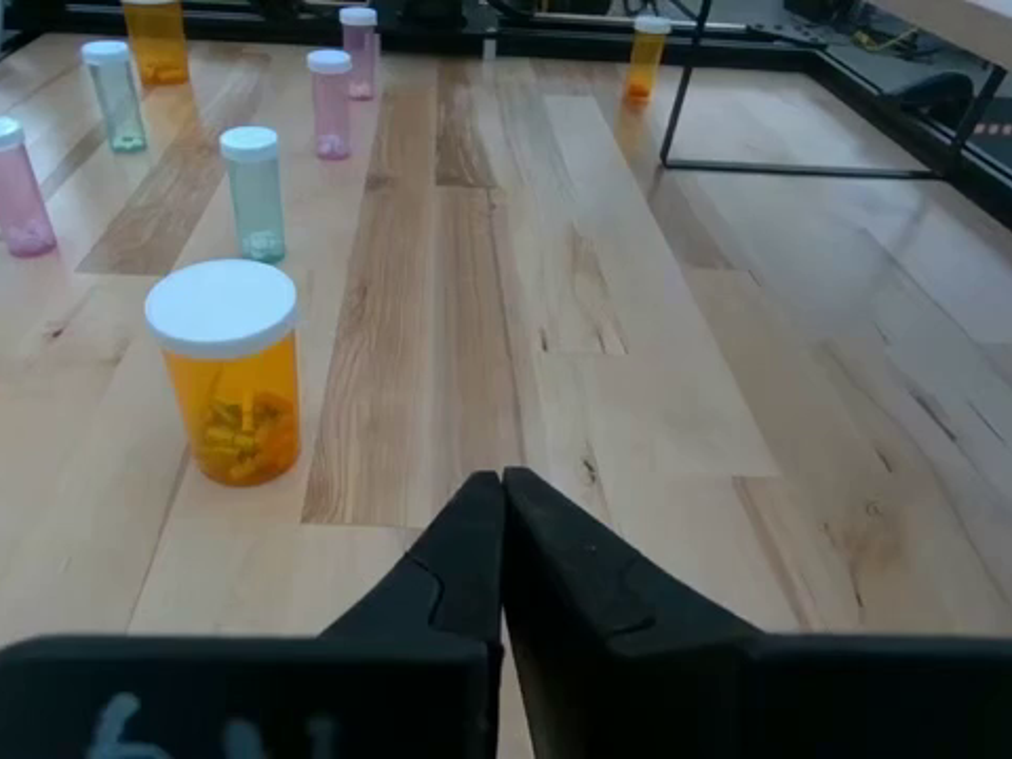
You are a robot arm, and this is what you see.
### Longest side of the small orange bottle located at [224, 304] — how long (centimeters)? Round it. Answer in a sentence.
End to end, the small orange bottle located at [224, 304] spans about 8cm.

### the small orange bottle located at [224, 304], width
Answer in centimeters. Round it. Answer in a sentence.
Side to side, the width of the small orange bottle located at [224, 304] is about 4cm.

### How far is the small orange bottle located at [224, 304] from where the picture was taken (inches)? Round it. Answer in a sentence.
The small orange bottle located at [224, 304] has a depth from the camera of 8in.

